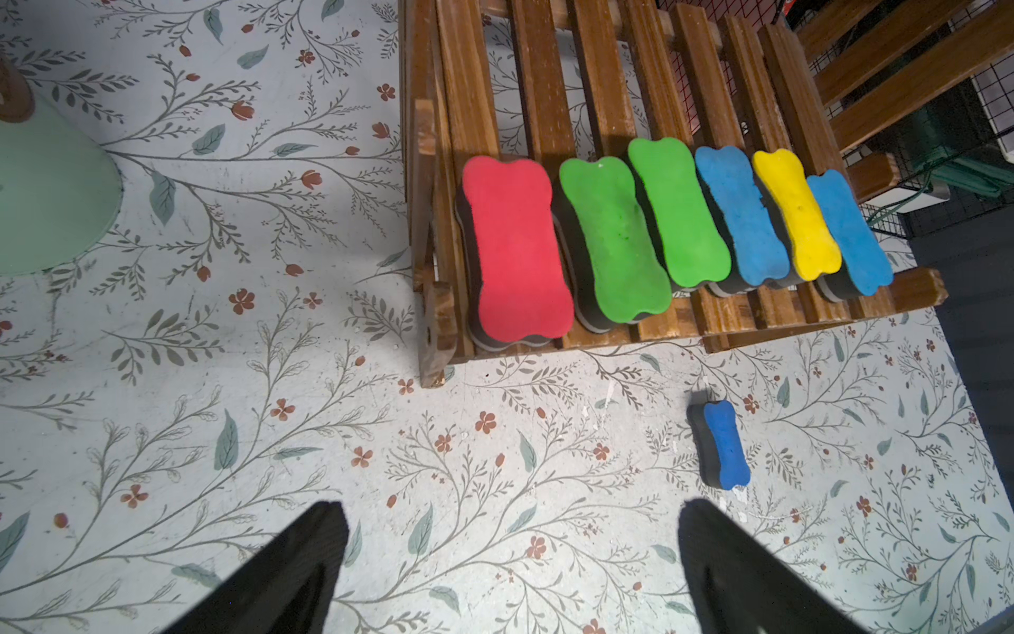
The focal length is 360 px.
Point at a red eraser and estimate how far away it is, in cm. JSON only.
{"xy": [516, 257], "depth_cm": 13.1}
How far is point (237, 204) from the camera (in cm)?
26.9
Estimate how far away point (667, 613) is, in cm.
28.6
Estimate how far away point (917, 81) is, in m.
0.202
